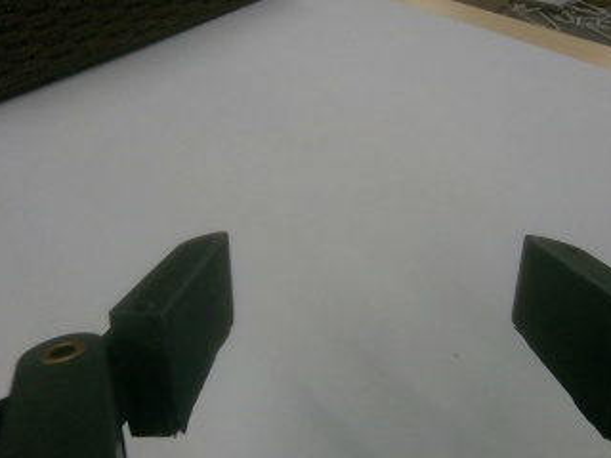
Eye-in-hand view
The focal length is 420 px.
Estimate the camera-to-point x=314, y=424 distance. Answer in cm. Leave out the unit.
17.4
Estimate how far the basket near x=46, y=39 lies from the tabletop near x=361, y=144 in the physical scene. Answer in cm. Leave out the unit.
27.7
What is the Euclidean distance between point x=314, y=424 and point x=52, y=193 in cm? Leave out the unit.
22.5
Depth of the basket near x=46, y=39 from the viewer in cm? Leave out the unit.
35.6
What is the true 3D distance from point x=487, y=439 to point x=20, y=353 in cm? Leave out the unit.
21.7
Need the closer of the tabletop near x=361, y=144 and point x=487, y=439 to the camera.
point x=487, y=439
